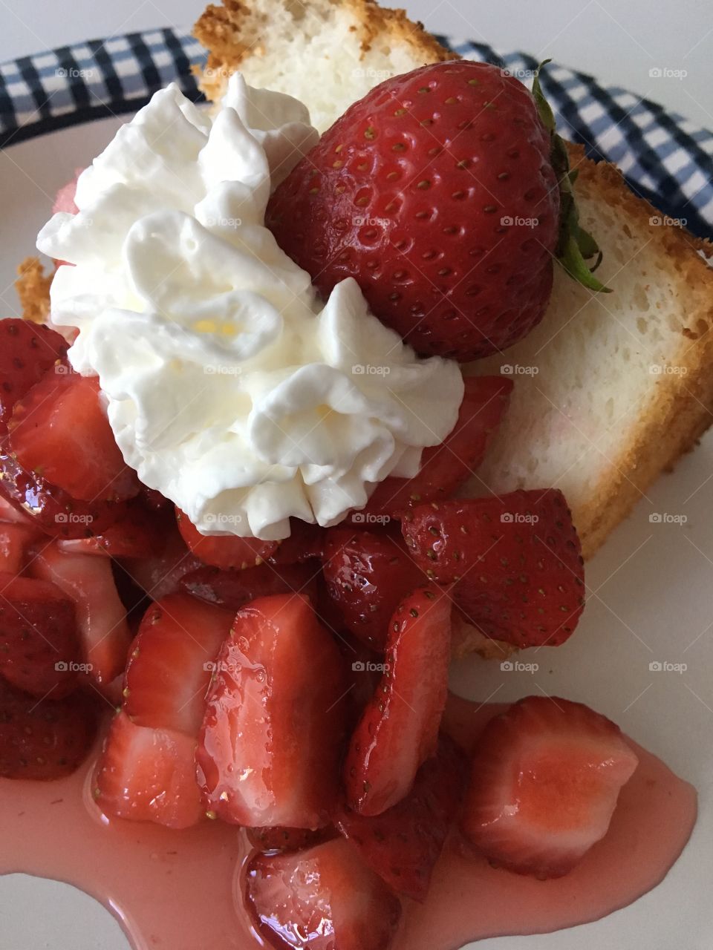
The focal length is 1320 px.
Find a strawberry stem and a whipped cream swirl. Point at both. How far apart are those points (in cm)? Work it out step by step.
Strawberry stem: at (570, 225), depth ≈ 17.6 cm
Whipped cream swirl: at (231, 325), depth ≈ 16.6 cm
Offset across the image ≈ 4.7 cm
Depth offset = 17.6 - 16.6 = 1.0 cm
Total distance = sqrt(offset across the image^2 + depth offset^2) = sqrt(4.7^2 + 1.0^2) = 4.8 cm
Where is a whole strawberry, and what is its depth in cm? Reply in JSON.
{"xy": [433, 209], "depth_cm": 16.3}
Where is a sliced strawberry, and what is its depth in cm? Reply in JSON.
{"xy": [273, 719], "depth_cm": 17.6}
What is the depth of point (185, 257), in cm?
16.6
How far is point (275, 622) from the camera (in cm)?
17.9
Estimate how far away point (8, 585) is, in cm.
18.4
